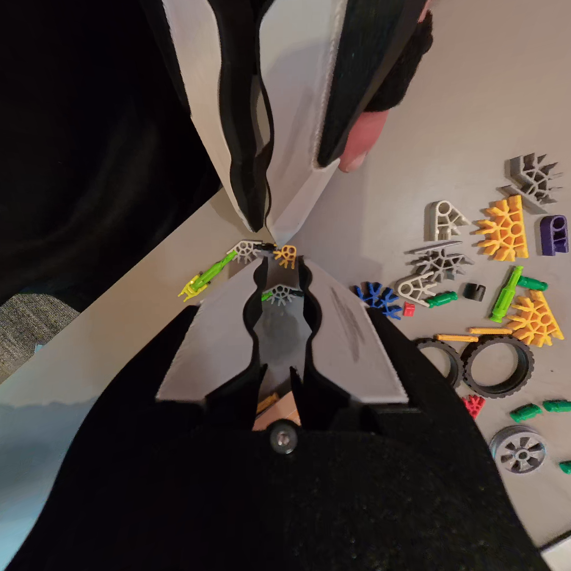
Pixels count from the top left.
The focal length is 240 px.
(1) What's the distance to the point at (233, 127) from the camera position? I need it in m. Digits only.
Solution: 0.098
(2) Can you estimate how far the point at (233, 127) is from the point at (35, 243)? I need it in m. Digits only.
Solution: 0.141
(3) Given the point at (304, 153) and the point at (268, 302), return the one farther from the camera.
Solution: point at (268, 302)
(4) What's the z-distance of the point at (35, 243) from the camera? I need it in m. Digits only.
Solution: 0.142
